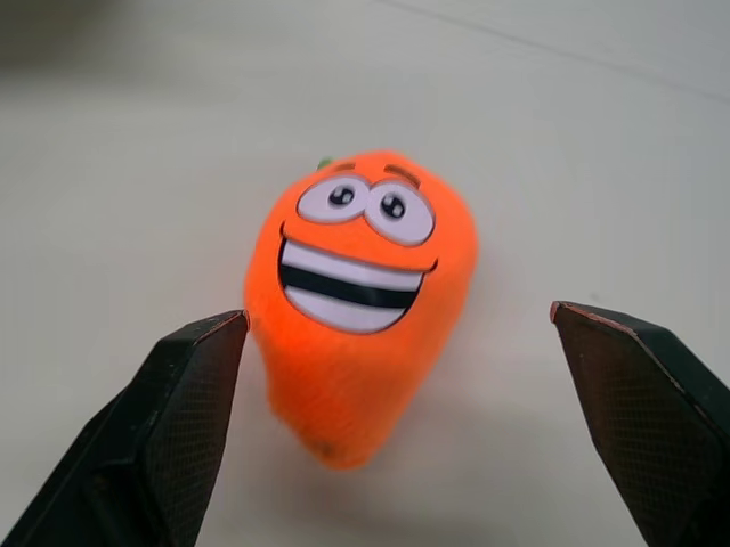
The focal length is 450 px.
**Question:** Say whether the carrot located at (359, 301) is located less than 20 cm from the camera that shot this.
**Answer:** Yes

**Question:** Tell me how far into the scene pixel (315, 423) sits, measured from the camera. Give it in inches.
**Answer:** The camera is 4.4 in from pixel (315, 423).

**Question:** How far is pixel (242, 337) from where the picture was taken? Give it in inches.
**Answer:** Roughly 3.9 in.

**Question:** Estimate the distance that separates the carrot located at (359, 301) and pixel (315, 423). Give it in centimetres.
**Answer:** Best guess: 3.4 cm.

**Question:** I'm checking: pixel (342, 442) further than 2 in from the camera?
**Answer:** Yes

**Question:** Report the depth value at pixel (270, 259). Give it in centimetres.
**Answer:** Pixel (270, 259) sits about 12.8 cm away.

